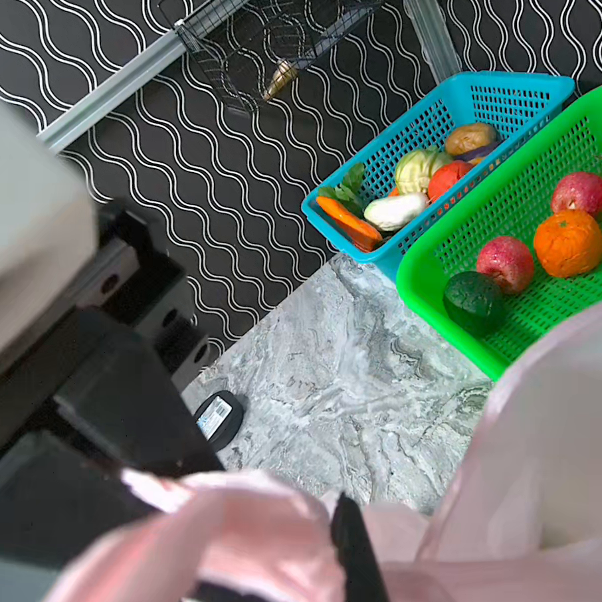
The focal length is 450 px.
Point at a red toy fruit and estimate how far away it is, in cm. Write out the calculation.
Location: (507, 265)
Endpoints: (493, 280), (525, 244)
Apparent size = sqrt((525 - 493)^2 + (280 - 244)^2) = 48 px
Physical size: about 5.1 cm
Depth = focal length * physical size / apparent size = 450 * 5.1 / 48 = 47.8 cm
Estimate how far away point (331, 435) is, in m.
0.52
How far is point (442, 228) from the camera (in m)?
0.51
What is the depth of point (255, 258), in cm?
79.8
